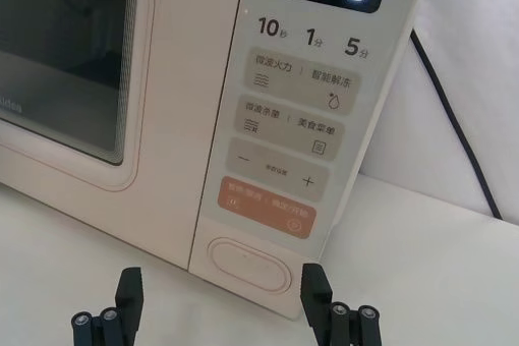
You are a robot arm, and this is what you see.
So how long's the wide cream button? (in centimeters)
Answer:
About 5.7 cm
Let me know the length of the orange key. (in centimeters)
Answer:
About 5.9 cm
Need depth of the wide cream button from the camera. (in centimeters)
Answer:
About 26.3 cm
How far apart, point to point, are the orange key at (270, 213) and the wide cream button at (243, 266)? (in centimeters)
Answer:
About 4.6 cm
